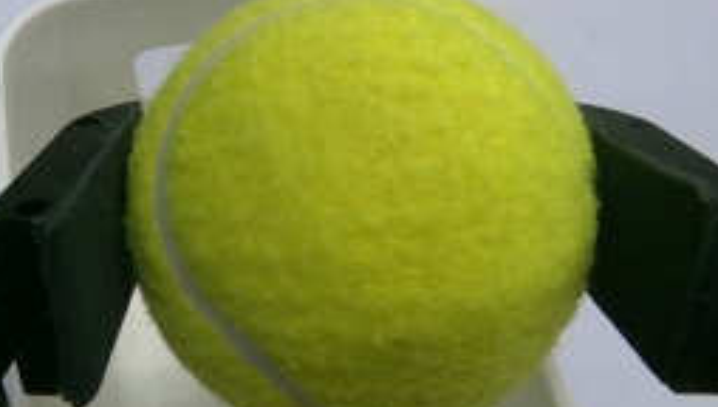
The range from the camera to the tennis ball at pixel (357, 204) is 77 mm.
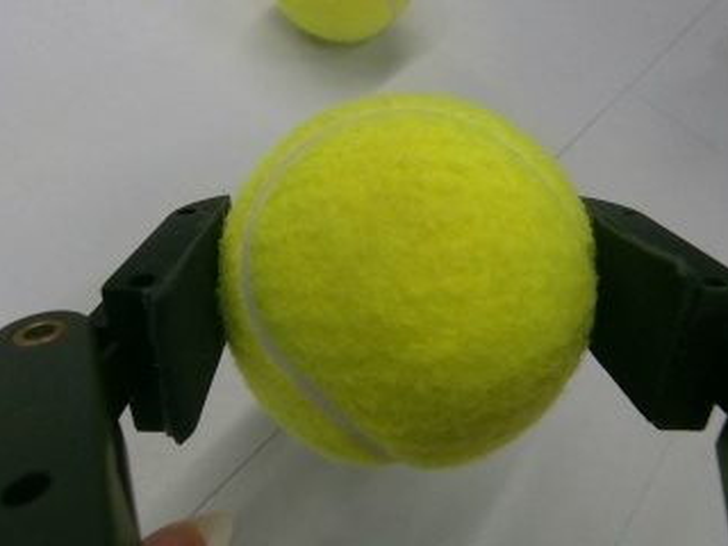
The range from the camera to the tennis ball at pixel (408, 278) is 76 mm.
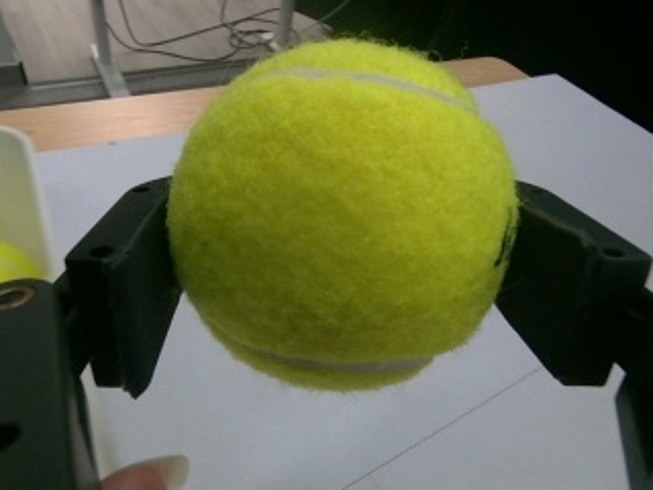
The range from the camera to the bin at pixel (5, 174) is 205 mm.
